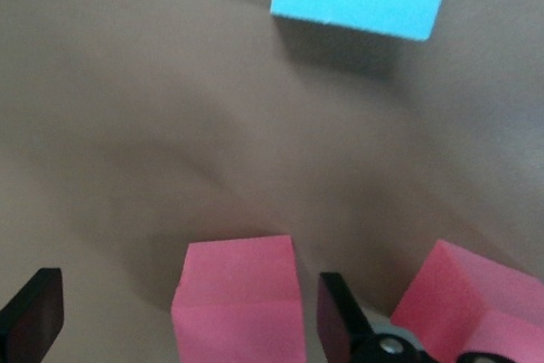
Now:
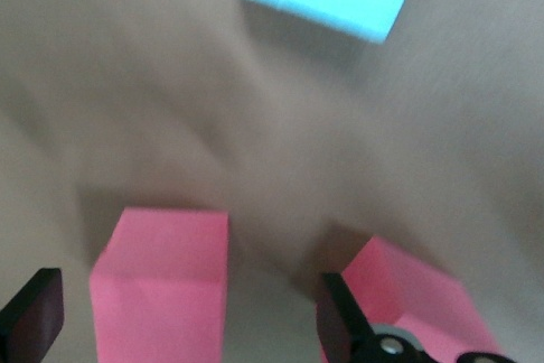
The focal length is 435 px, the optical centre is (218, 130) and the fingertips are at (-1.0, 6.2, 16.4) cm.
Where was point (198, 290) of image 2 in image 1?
[277, 310]
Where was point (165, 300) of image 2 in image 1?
[246, 324]
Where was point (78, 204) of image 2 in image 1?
[148, 248]
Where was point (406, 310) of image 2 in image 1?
[489, 307]
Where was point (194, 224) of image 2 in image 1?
[260, 249]
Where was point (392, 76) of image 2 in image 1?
[432, 78]
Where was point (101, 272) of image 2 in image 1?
[179, 306]
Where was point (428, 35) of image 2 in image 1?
[462, 35]
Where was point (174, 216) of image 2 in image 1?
[239, 244]
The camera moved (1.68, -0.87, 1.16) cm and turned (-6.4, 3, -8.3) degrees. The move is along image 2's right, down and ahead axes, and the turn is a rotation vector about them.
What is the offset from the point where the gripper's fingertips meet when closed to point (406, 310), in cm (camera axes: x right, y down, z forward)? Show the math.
Same point in image 1: (489, 307)
Lens distortion: small
With the camera's turn undone = (489, 307) rotated by (6.4, -3, 8.3) degrees = (425, 281)
Disparity in y = 281 − 310 = -29 px
Pixels from centre = 281 − 130 = 151 px
Depth = (focal length × move down − pixels from centre × move ahead) ÷ disparity = (435 × (-0.87) − 151 × 1.16) ÷ (-29) = (-378.45 − 175.16) ÷ (-29) = -553.61 ÷ (-29) = 19.1 cm
Right of the camera ≈ 8.4 cm
Down from the camera ≈ 8.0 cm
Offset = (right, down, depth) − fingertips = (8.4, 8.0, 19.1) − (-1.0, 6.2, 16.4) = (9.4, 1.8, 2.7) cm
Between the fingers? no
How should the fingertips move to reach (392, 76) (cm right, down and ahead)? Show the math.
Same point in image 1: (432, 78)
Lens distortion: small
With the camera's turn undone = (432, 78) rotated by (6.4, -3, 8.3) degrees = (416, 60)
Disparity in x = 416 − 392 = 24 px
Pixels from centre = 416 − 218 = 198 px
Depth = (focal length × move right − pixels from centre × move ahead) ÷ disparity = (435 × 1.68 − 198 × 1.16) ÷ 24 = (730.8 − 229.68) ÷ 24 = 501.12 ÷ 24 = 20.9 cm
Right of the camera = (x − centre x) × depth ÷ focal length = (392 − 218) × 20.9 ÷ 435 = 8.4 cm
Down from the camera = (y − centre y) × depth ÷ focal length = (76 − 130) × 20.9 ÷ 435 = -2.6 cm
Offset = (right, down, depth) − fingertips = (8.4, -2.6, 20.9) − (-1.0, 6.2, 16.4) = (9.4, -8.8, 4.5) cm
Between the fingers? no
